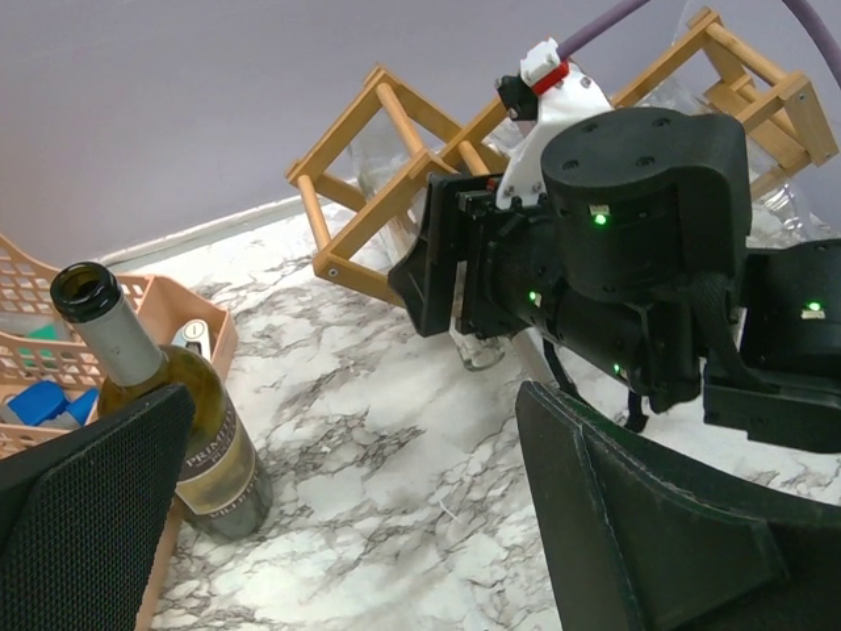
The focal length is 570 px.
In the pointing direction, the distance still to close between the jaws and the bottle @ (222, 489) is 7.8 cm.
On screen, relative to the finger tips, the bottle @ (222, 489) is lower.
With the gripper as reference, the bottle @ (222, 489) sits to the left.
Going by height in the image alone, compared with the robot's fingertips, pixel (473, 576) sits lower.
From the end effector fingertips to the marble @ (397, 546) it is 35.5 cm.
